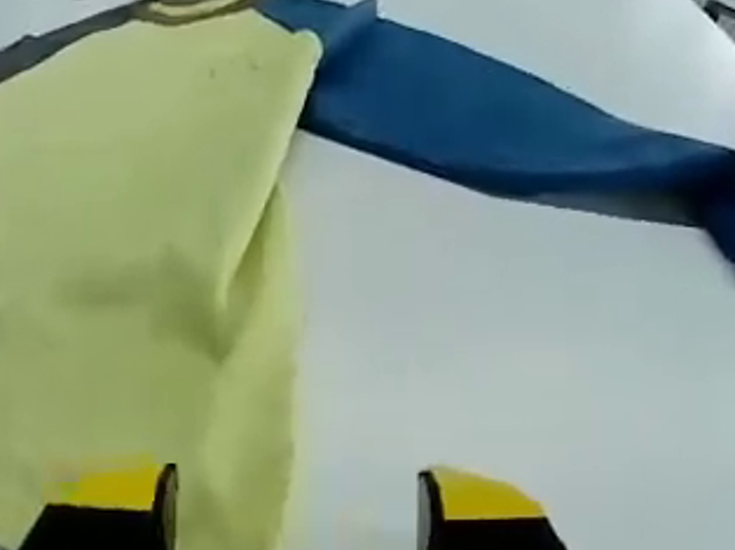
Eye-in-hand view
Please identify which of the blue sleeve located at column 527, row 129 and point column 333, row 406 is nearest the camera.
=> Point column 333, row 406 is in front.
Compute the depth of point column 558, row 331 in camera coordinates. Answer in m. Roughly is fine.
=> The camera is 0.18 meters from point column 558, row 331.
Who's farther from the camera here, point column 97, row 165 or point column 614, row 52?
=> I think point column 614, row 52.
So how far away from us is point column 626, row 392 in this picture? Answer in m. Roughly is fine.
=> About 0.16 meters.
